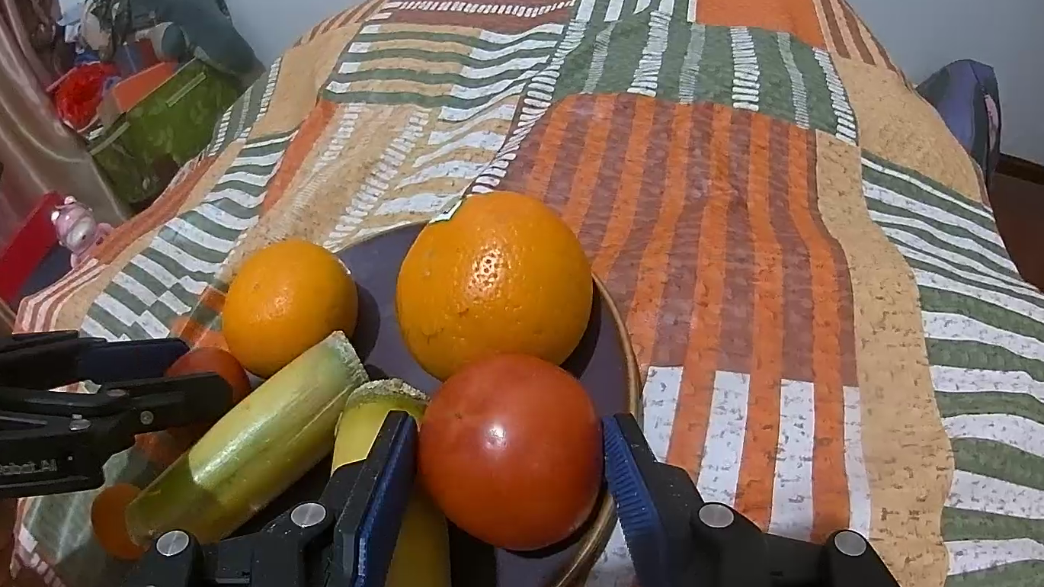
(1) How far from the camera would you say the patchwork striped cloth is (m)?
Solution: approx. 0.14 meters
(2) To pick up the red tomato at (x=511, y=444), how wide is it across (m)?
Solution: approx. 0.04 meters
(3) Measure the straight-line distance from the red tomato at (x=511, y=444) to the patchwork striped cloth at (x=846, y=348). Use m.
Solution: approx. 0.13 meters
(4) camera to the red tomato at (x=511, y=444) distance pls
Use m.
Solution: approx. 0.10 meters
